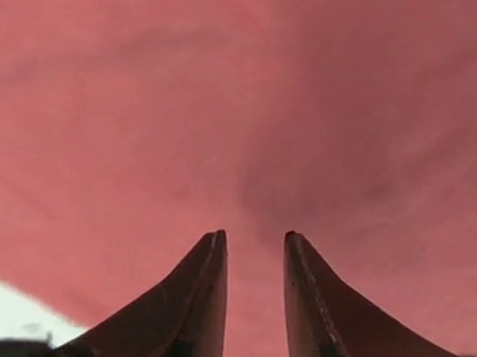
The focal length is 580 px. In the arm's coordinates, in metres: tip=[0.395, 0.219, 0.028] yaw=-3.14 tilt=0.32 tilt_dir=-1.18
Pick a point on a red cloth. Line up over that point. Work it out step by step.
Red cloth: at (409, 36)
Where the gripper would land: (261, 200)
Offset right in the picture ≈ 0.034 m
Offset up in the picture ≈ 0.051 m
Picture right, in the arm's axes = (cos(yaw), sin(yaw)) = (cos(-3.14), sin(-3.14)) = (-1.000, -0.002)
Picture up, in the arm's axes = (-sin(yaw), cos(yaw)) = (0.002, -1.000)
Move = offset right × picture right + offset up × picture up = 0.034 × (-1.000, -0.002) + 0.051 × (0.002, -1.000) = (-0.034, -0.051) m
New position = tip + move = (0.395, 0.219) + (-0.034, -0.051) = (0.361, 0.168) m
Distance to move = √((-0.034)² + (-0.051)²) = 0.061 m
Lined up before the move (within 0.02 m)? 0.061 ≥ 0.02, so no
